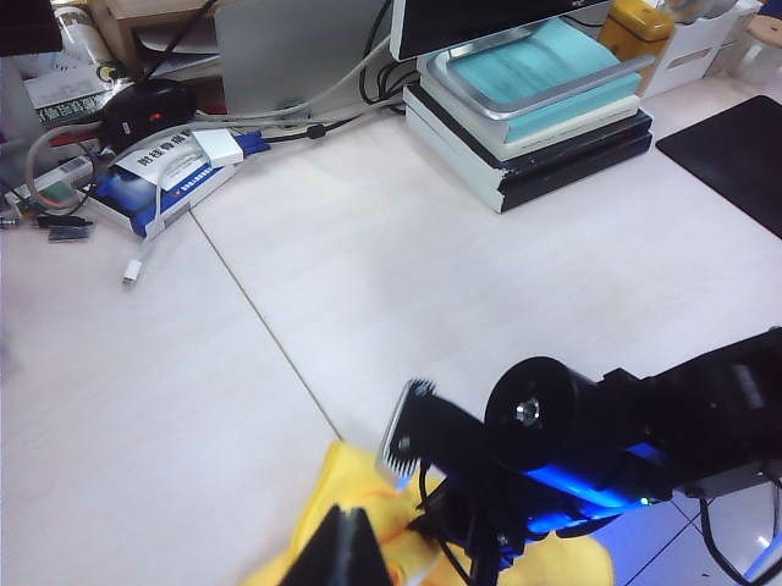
depth from camera for the yellow cloth at pixel (342, 482)
[inches] Answer in a sentence. In camera coordinates, the yellow cloth at pixel (342, 482) has a depth of 17.7 inches.
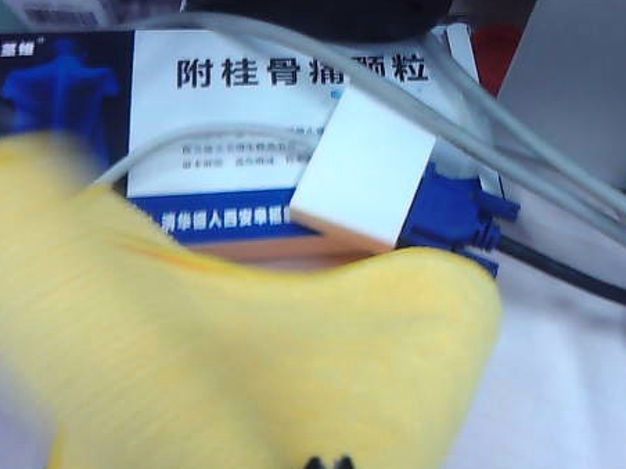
depth from camera for the white adapter
[inches] Answer in a sentence. In camera coordinates, the white adapter has a depth of 8.7 inches.
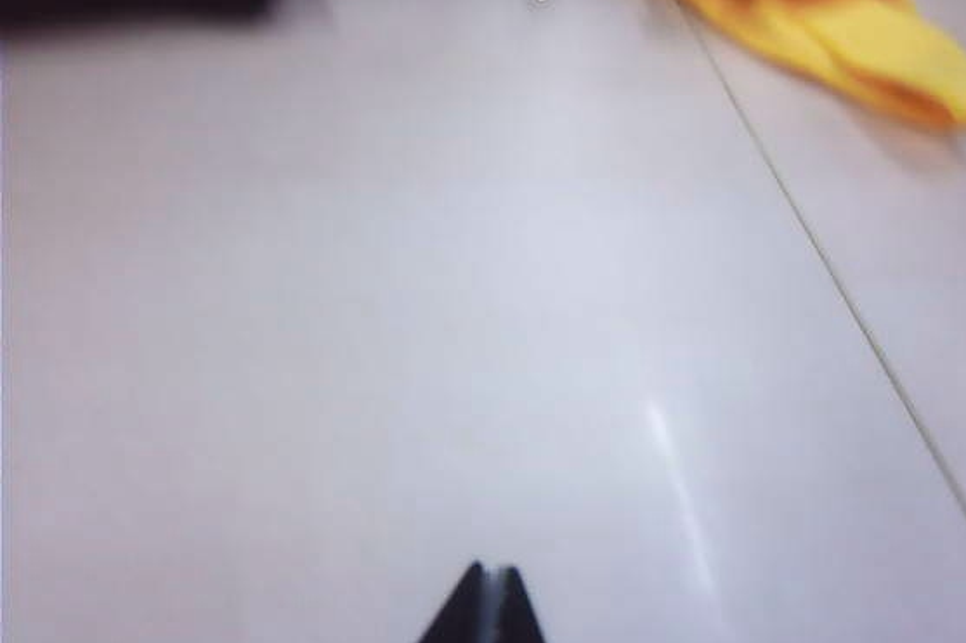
depth from camera for the rag
[inches] Answer in a sentence. In camera coordinates, the rag has a depth of 17.8 inches.
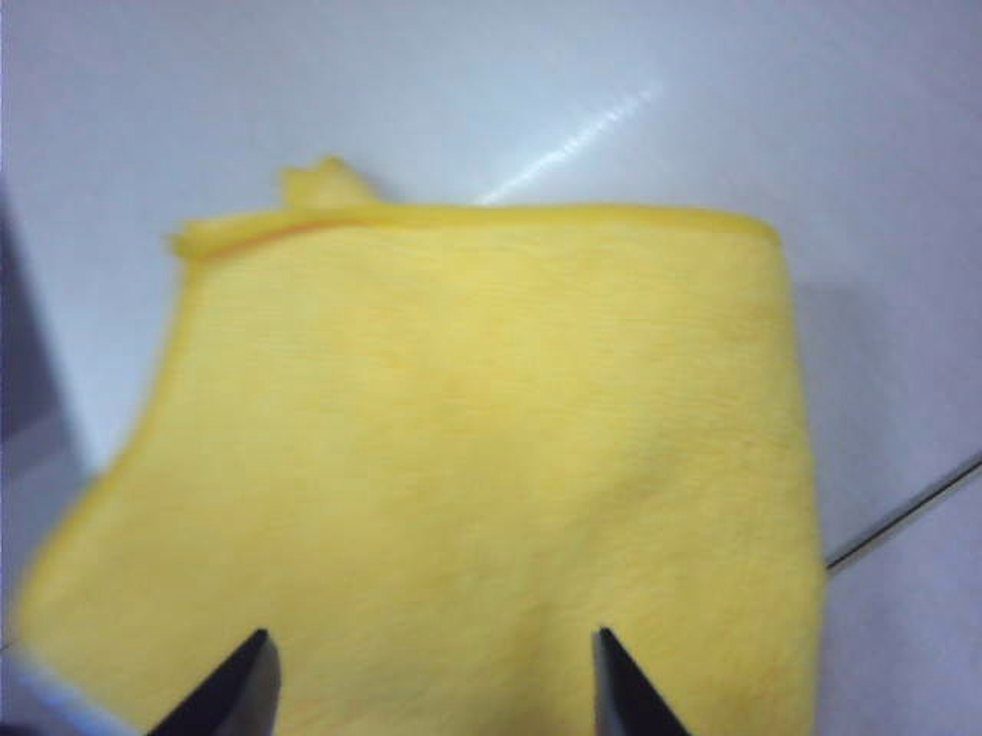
depth from camera for the rag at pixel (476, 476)
[inches] Answer in a sentence. In camera coordinates, the rag has a depth of 6.3 inches.
